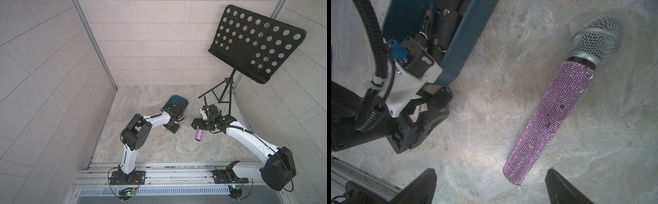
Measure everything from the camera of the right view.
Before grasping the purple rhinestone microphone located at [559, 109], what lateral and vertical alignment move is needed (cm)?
9.1 cm to the right; 1.6 cm up
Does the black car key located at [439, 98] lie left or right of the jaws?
Left
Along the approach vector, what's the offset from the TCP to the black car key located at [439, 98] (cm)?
Approx. 16.5 cm
